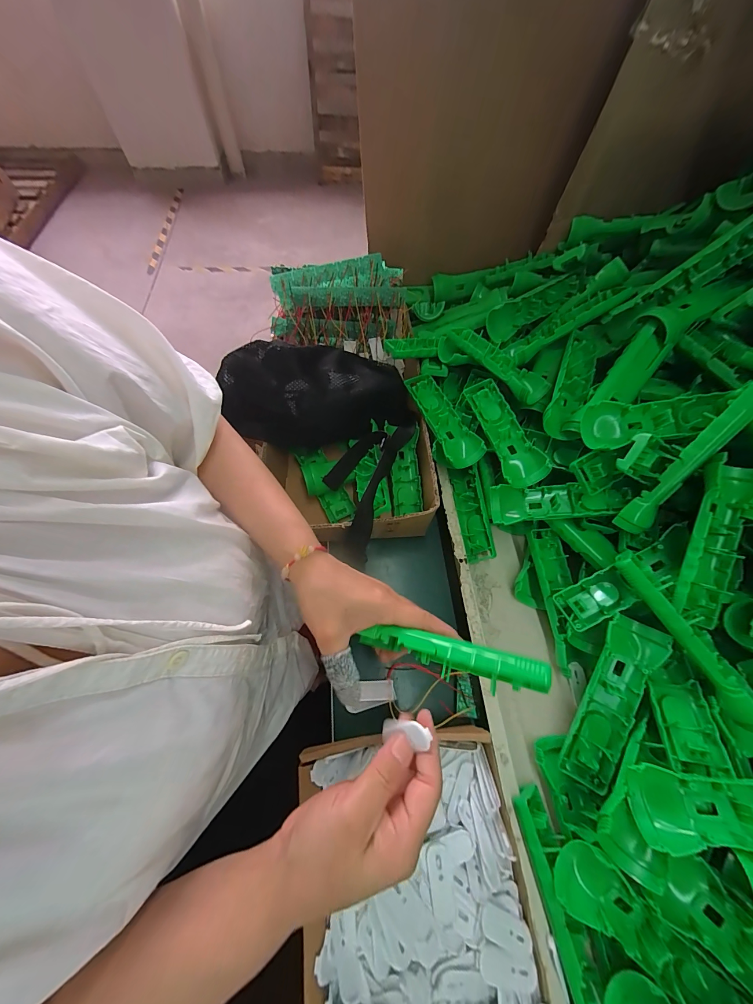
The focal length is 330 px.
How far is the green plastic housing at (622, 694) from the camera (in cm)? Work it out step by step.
Endpoints: (646, 625), (575, 779)
Actual size ≈ 16.9 cm
Apparent size = √((646 − 575)² + (779 − 625)²) = 170 px
Depth = focal length × actual size ÷ apparent size = 330 × 16.9 ÷ 170 = 32.8 cm
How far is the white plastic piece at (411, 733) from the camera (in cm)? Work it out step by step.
Endpoints: (383, 724), (431, 743)
Actual size ≈ 3.7 cm
Apparent size = √((431 − 383)² + (743 − 724)²) = 52 px
Depth = focal length × actual size ÷ apparent size = 330 × 3.7 ÷ 52 = 23.5 cm
